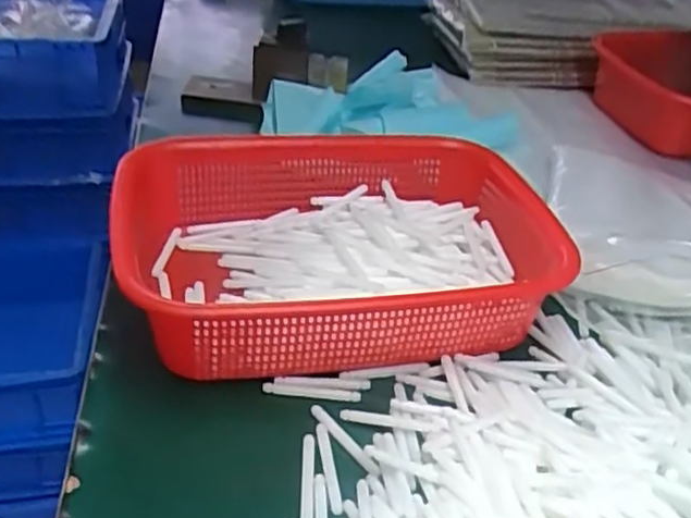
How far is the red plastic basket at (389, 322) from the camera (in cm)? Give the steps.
Endpoints: (110, 258), (579, 258)
Physical span: about 33.1 cm
Apparent span = 579 - 110 = 469 px
Focal length: about 730 px
Depth = focal length * physical span / apparent span = 730 * 33.1 / 469 = 51.5 cm
